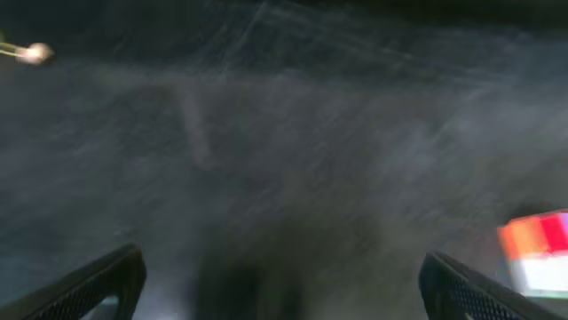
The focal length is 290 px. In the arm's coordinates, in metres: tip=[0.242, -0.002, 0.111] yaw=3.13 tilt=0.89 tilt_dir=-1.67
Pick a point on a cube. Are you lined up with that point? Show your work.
Cube: at (537, 253)
Going straight down, the gripper lands at: (265, 266)
Gap right in the image ~ 0.200 m
Gap up in the image ~ 0.015 m
Image right, in the arm's axes = (cos(yaw), sin(yaw)) = (cos(3.13), sin(3.13)) = (-1.000, 0.012)
Image up, in the arm's axes = (-sin(yaw), cos(yaw)) = (-0.012, -1.000)
Move = gap right * image right + gap up * image up = 0.200 * (-1.000, 0.012) + 0.015 * (-0.012, -1.000) = (-0.200, -0.013) m
New position = tip + move = (0.242, -0.002) + (-0.200, -0.013) = (0.042, -0.015) m
Length of the move = sqrt((-0.200)**2 + (-0.013)**2) = 0.200 m
Lined up (within 0.02 m)? 0.200 >= 0.02, so no
